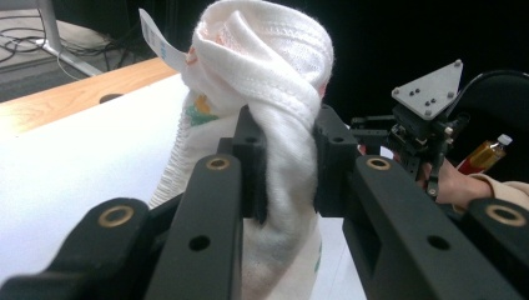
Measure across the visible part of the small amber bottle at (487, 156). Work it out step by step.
Physical span ≈ 7.2 cm
Endpoints: (478, 146), (493, 164)
Span in the image = √((493 - 478)² + (164 - 146)²) = 23 px
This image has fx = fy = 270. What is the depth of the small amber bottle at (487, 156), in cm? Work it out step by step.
Depth = focal length × physical span / span in the image = 270 × 7.2 / 23 = 84.5 cm
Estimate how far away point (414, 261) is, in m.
0.049
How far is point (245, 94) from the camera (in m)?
0.098
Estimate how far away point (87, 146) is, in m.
0.331
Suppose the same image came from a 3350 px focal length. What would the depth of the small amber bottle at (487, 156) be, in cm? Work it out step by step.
Depth = focal length × physical span / span in the image = 3350 × 7.2 / 23 = 1048.7 cm
